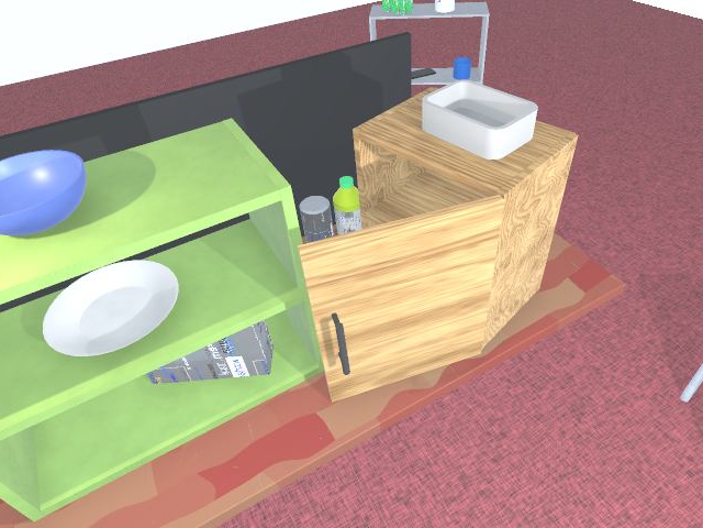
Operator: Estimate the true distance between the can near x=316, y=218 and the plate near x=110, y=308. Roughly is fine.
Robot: 443 millimeters
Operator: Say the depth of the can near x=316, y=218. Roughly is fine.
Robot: 1053 millimeters
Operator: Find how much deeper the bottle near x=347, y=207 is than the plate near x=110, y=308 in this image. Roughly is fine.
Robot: 315 millimeters
